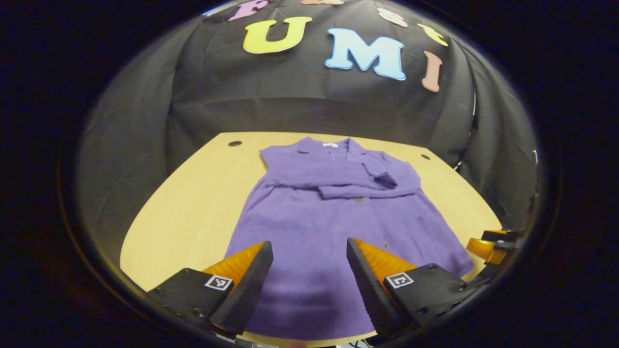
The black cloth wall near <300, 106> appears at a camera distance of 628 millimeters.
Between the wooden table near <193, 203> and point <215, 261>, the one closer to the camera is point <215, 261>.
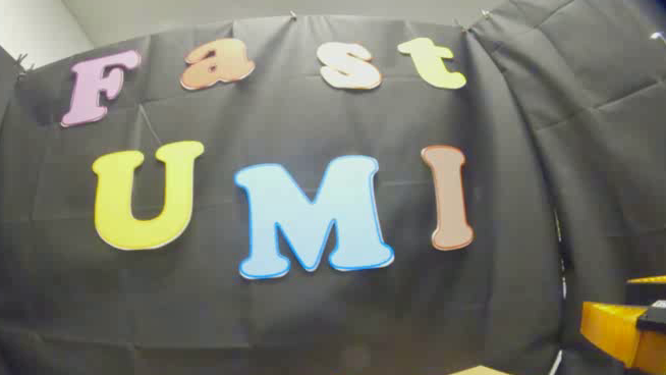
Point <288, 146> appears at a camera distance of 872 millimeters.
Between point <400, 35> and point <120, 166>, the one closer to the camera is point <120, 166>.
